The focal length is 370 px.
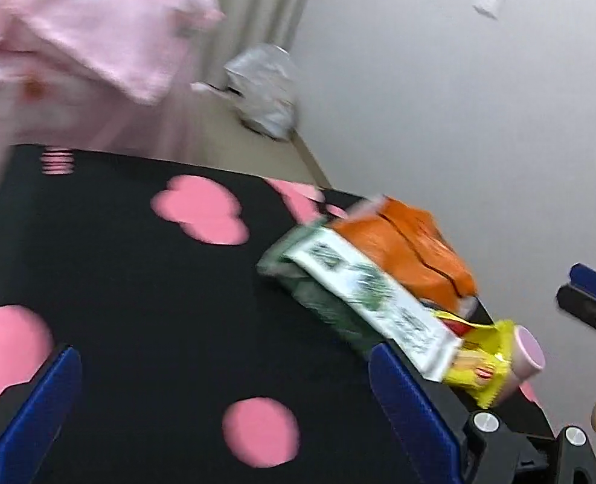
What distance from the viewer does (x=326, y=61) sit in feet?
5.173

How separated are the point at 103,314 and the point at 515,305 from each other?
2.688ft

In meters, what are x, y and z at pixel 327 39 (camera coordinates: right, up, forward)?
(0.178, 0.947, 1.569)

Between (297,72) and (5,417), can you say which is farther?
(297,72)

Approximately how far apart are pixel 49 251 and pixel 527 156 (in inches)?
35.08

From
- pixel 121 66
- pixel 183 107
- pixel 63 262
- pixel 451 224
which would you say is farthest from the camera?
pixel 451 224

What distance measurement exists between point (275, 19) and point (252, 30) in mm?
157

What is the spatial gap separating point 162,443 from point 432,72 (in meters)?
1.151

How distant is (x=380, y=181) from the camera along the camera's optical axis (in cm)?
122.5

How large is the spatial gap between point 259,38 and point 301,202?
1919 mm

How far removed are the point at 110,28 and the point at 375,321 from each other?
1.055 feet

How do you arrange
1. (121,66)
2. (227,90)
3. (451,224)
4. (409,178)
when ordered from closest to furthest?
(121,66) → (451,224) → (409,178) → (227,90)

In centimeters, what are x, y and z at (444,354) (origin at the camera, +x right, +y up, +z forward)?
(11.9, -8.6, 26.9)

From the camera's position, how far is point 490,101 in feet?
2.659

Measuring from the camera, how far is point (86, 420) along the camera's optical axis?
0.144 meters

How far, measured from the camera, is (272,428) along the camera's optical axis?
0.195 m

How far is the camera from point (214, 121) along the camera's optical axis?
1700 mm

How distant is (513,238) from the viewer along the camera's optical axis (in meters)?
0.753

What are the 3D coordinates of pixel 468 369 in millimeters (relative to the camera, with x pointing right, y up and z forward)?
(149, -104, 278)

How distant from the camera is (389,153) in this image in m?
1.187

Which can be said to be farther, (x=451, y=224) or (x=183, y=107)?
(x=451, y=224)

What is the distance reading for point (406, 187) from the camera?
1.113 meters

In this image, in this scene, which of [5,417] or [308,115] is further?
[308,115]
